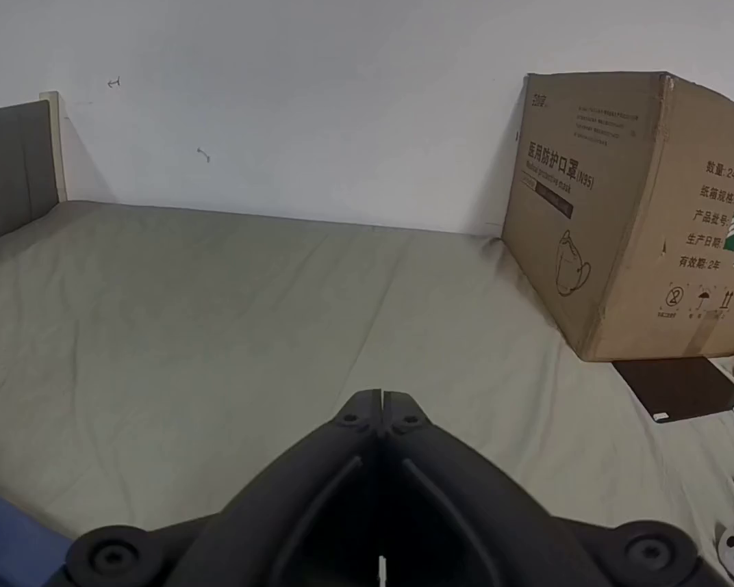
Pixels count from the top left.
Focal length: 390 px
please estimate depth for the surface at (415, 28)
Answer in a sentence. The z-distance from the camera to the surface at (415, 28) is 868 millimetres.
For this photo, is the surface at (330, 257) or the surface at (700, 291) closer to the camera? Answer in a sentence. Of the surface at (330, 257) and the surface at (700, 291), nearest the camera position is the surface at (700, 291).
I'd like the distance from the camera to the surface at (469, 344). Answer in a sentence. The surface at (469, 344) is at a depth of 647 millimetres.
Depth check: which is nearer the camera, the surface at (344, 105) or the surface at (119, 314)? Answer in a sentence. Of the surface at (344, 105) and the surface at (119, 314), the camera is closer to the surface at (119, 314).
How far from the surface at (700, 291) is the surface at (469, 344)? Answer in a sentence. In the real scene, the surface at (469, 344) and the surface at (700, 291) are separated by 451 millimetres, point to point.
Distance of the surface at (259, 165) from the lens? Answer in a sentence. The distance between the lens and the surface at (259, 165) is 1072 millimetres.
